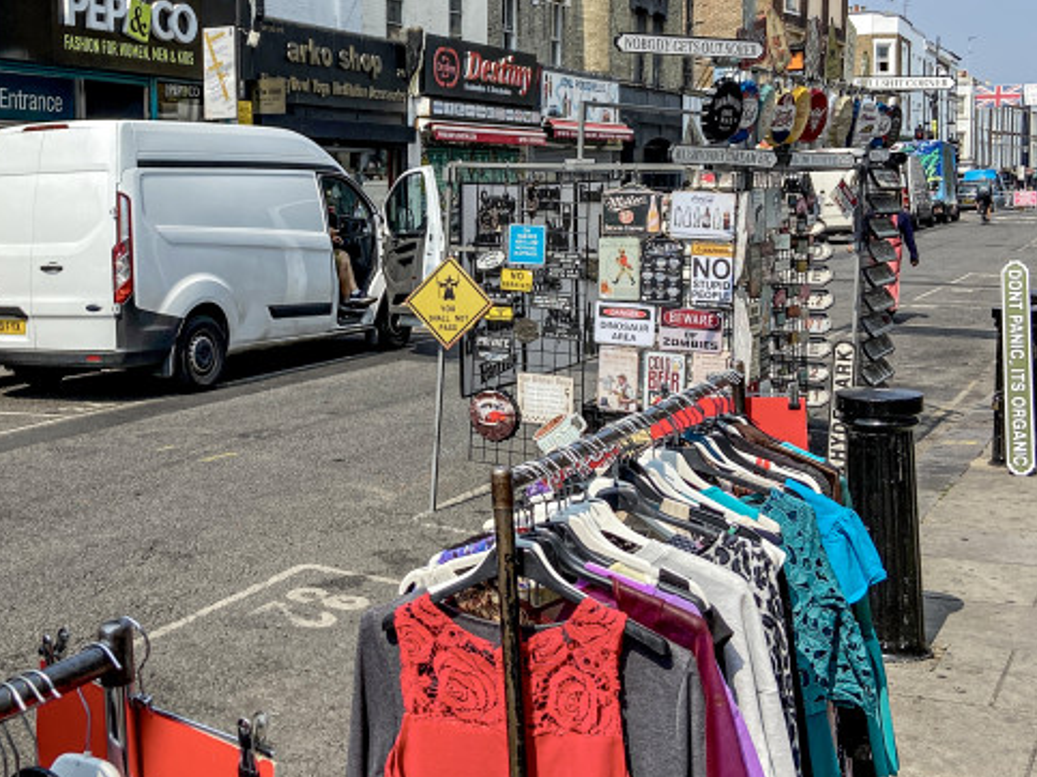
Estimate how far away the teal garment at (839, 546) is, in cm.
317.4
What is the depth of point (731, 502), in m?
3.115
